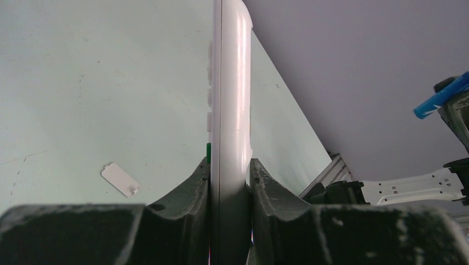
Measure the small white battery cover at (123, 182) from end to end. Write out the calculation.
True size ≈ 6.5 cm
Opposite edges: (105, 166), (136, 193)
Apparent size = √((136 - 105)² + (193 - 166)²) = 41 px
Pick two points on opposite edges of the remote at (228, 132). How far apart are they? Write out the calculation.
True size ≈ 1.7 cm
Opposite edges: (211, 132), (249, 132)
Apparent size = 249 - 211 = 38 px
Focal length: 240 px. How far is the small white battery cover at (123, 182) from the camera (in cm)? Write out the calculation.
Depth = focal length × true size / apparent size = 240 × 6.5 / 41 = 38.0 cm
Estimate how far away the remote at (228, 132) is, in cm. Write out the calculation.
Depth = focal length × true size / apparent size = 240 × 1.7 / 38 = 10.7 cm
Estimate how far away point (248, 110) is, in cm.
11.0
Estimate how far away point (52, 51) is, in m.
0.403
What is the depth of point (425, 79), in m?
0.642
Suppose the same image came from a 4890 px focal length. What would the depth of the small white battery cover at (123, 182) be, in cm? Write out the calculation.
Depth = focal length × true size / apparent size = 4890 × 6.5 / 41 = 775.2 cm
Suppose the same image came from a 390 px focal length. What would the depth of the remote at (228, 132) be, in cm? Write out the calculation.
Depth = focal length × true size / apparent size = 390 × 1.7 / 38 = 17.4 cm
